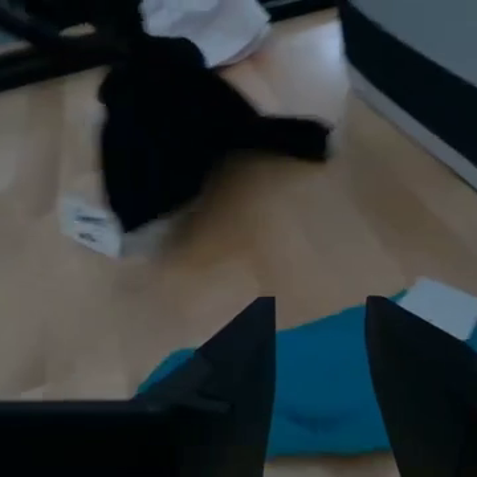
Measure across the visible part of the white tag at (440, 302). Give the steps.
Physical size ≈ 3.6 cm
Edge pixels: (413, 287), (476, 323)
Size in the image = sqrt((476 - 413)^2 + (323 - 287)^2) = 73 px
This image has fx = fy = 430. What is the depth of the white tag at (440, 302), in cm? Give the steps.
Distance = focal length * physical size / size in the image = 430 * 3.6 / 73 = 21.2 cm
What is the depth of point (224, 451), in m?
0.054
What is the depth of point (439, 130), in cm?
31.4
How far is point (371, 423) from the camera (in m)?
0.200
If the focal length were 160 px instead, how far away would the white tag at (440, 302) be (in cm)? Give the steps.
Distance = focal length * physical size / size in the image = 160 * 3.6 / 73 = 7.9 cm
